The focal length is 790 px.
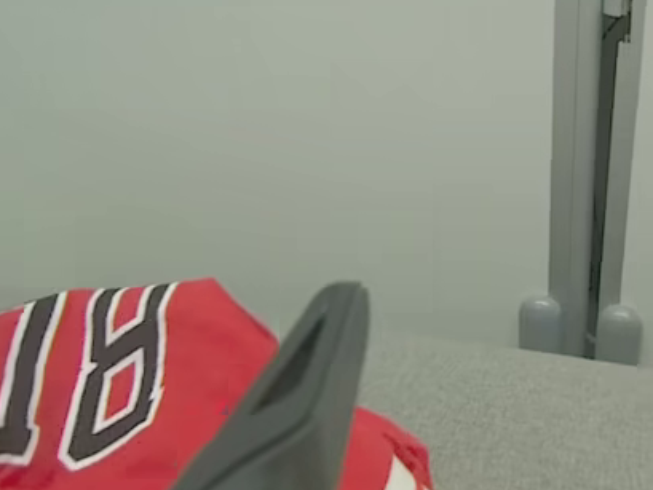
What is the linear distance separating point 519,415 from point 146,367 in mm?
181

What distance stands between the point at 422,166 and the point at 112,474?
49.8cm

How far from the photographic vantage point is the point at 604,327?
2.111 ft

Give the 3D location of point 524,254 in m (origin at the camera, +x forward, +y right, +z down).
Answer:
(0.656, 0.168, 0.007)

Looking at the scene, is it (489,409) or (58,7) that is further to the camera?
(58,7)

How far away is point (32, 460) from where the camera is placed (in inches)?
7.98

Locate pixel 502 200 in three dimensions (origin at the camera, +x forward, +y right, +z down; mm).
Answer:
(646, 146, -39)

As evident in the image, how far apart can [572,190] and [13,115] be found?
21.46 inches

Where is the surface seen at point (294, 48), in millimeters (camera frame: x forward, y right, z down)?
(675, -24, -163)

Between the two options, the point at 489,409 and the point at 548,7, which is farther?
the point at 548,7

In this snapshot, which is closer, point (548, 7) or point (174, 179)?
point (548, 7)

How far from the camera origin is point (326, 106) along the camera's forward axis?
0.683 m

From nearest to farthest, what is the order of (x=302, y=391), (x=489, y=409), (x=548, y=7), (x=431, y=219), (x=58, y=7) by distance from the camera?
(x=302, y=391)
(x=489, y=409)
(x=548, y=7)
(x=431, y=219)
(x=58, y=7)

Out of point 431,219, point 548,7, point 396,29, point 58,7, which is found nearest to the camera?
point 548,7

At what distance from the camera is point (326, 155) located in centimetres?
70.4

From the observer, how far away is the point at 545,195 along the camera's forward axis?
626 mm

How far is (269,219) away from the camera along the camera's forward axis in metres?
0.760

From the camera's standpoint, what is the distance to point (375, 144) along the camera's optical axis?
0.678m

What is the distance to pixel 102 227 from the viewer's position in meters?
0.858

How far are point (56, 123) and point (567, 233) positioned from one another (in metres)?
0.498

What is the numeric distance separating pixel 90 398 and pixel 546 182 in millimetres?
475

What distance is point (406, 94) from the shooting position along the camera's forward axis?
64.6 cm

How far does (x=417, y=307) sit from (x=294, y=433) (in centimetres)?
65.2
